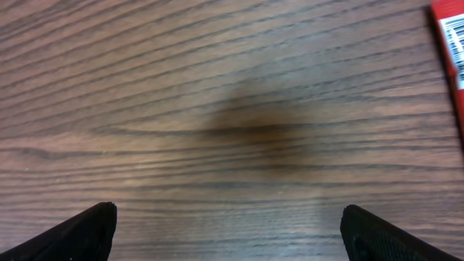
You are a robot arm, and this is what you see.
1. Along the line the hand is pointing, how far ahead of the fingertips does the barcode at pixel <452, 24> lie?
approximately 4.3 centimeters
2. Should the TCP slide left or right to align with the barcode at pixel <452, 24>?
right
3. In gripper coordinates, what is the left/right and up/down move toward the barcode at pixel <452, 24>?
9.9 centimeters right / 7.1 centimeters up
